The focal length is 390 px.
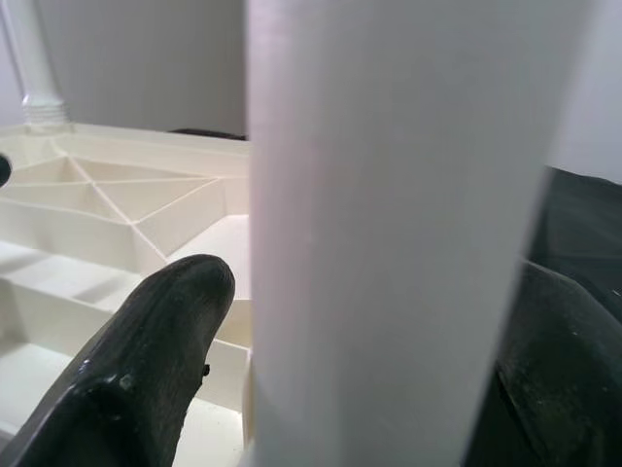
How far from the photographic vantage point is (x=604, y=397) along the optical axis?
56mm

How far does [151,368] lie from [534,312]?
2.51 inches

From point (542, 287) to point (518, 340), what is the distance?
0.033 ft

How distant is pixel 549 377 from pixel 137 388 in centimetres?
6.4

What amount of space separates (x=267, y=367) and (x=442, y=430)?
3.3cm

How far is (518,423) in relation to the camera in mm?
73

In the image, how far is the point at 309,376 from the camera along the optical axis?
66 millimetres

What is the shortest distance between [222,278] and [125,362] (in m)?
0.026

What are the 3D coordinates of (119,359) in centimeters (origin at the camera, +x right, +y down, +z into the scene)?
(-2.8, 1.9, 5.7)

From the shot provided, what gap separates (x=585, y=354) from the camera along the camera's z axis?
2.33 inches

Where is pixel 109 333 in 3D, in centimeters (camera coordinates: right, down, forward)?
(-3.2, 1.7, 6.3)

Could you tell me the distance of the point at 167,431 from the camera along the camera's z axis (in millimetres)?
64

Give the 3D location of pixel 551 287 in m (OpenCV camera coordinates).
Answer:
(0.042, 0.010, 0.068)

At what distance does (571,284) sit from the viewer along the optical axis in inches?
2.71

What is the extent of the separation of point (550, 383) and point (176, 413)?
62 mm

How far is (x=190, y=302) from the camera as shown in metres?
0.075

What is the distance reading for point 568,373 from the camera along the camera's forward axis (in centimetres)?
6.1

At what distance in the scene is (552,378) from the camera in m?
0.063
